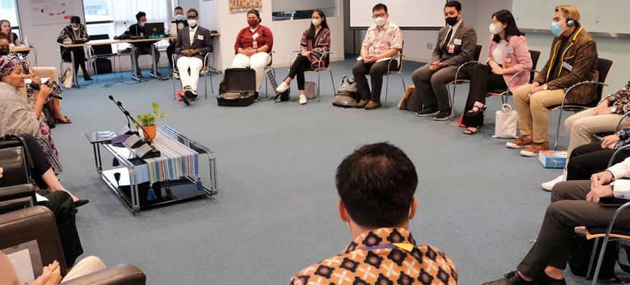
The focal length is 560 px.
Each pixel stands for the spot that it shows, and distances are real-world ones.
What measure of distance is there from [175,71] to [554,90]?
17.4ft

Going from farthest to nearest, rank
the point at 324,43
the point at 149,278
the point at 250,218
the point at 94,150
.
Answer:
the point at 324,43
the point at 94,150
the point at 250,218
the point at 149,278

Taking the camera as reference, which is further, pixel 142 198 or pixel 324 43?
pixel 324 43

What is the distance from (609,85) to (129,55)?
8.28m

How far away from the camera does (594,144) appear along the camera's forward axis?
3.63 metres

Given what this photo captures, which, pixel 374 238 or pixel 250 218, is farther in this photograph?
pixel 250 218

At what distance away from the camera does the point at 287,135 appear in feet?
19.3

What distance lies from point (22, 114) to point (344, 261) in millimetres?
3184

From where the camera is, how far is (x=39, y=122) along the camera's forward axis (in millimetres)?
3813

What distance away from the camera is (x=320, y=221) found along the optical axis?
12.0 feet

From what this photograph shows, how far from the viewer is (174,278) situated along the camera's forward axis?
9.61ft

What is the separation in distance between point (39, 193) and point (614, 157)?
10.5 feet

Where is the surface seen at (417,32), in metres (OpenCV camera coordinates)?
(1.91, -2.07, 10.64)

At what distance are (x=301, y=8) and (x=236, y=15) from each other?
4.42ft

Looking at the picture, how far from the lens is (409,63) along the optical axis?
34.8 ft

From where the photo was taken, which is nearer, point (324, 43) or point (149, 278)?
point (149, 278)

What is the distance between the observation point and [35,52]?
9.80m

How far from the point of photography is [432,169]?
4.67 m

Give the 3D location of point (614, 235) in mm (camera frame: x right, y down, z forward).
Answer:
(1265, 394, 2498)

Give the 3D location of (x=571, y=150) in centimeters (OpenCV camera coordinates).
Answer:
(180, 6, 410)

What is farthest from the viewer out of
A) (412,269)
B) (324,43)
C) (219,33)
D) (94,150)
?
(219,33)

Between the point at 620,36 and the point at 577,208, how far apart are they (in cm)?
477

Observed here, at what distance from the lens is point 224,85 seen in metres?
7.82
